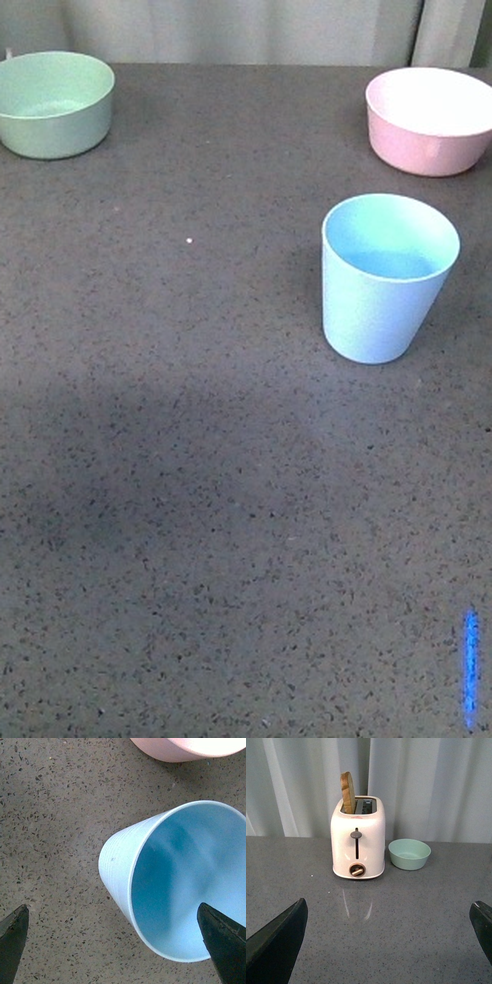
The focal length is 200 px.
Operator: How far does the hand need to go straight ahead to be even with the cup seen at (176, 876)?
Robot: 52 mm
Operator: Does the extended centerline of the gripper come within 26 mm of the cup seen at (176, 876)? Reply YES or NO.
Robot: NO
